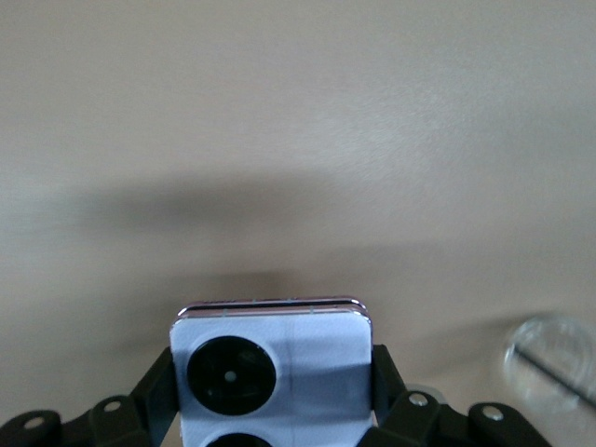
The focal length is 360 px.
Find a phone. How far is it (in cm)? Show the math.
Pixel: (274, 372)
Edges: (176, 371), (370, 371)
Span in pixels = 370 - 176 = 194 px
Actual span ~ 7.1 cm
Depth = focal length * actual span / span in pixels = 360 * 7.1 / 194 = 13.2 cm
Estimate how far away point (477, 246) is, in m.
0.215
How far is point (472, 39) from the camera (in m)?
0.199
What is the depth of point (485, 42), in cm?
20.0
